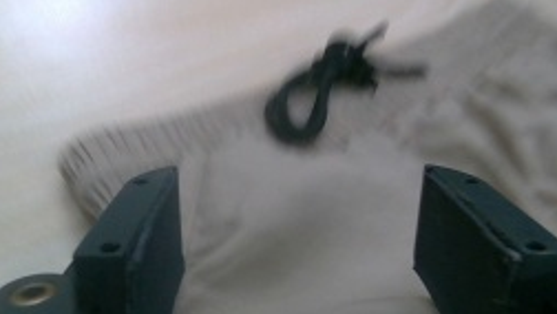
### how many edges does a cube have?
twelve

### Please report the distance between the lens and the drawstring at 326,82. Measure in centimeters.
Around 27.2 cm

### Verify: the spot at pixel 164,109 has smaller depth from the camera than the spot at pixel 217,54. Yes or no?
Yes

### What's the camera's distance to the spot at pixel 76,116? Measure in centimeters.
Around 21.1 cm

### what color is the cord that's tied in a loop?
black

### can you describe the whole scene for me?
a grayish-beige piece of fabric, maybe a garment, lies on a pale surface, with a dark cord tied near its ribbed edge. two dark gripper fingers reach in from the bottom left and bottom right. the picture is pretty blurry overall.

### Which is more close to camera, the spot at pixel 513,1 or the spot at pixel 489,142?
The spot at pixel 489,142

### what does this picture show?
a blurry close-up of a robot gripper over a grayish-beige piece of fabric with a dark tied cord.

